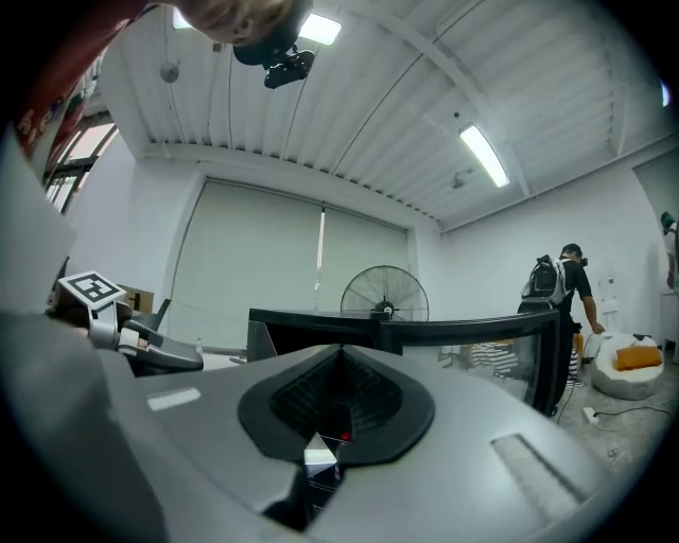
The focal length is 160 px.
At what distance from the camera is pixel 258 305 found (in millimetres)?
1707

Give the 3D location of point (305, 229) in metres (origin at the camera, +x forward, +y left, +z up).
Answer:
(2.119, 0.517, 0.517)

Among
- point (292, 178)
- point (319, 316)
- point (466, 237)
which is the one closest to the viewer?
point (319, 316)

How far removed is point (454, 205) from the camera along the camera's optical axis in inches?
97.89

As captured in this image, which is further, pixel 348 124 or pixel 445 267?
pixel 445 267

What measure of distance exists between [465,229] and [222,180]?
4.212 meters

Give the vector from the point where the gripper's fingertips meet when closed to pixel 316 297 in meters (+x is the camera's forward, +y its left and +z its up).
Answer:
(1.917, 0.332, -0.332)

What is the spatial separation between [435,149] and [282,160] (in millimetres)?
1945

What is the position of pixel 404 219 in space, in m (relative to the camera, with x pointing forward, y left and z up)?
(2.687, -1.096, 0.865)

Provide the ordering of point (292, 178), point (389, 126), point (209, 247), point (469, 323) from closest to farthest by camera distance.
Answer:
point (469, 323) < point (389, 126) < point (209, 247) < point (292, 178)

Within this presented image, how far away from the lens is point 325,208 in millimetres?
2308

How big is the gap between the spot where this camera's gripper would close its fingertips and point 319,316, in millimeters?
258

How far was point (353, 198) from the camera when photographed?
226.7 centimetres

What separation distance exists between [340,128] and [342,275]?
1.801m

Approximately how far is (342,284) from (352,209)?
1.214 meters

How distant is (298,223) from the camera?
2.096 meters

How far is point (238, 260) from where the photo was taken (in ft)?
5.554

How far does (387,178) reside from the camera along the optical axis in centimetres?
212.7

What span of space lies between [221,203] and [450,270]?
159.38 inches

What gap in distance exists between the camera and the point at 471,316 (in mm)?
2416

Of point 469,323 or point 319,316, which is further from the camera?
point 319,316

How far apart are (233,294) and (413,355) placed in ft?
6.356

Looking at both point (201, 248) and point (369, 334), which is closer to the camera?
point (369, 334)

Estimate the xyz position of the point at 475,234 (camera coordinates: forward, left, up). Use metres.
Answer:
(2.519, -2.529, 0.623)

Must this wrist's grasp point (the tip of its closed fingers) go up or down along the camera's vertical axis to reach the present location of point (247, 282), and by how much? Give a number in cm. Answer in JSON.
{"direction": "down", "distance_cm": 12.3}

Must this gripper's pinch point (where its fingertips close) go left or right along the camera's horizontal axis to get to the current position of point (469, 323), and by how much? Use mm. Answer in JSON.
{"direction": "right", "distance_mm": 203}

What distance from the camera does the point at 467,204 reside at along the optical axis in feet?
7.813
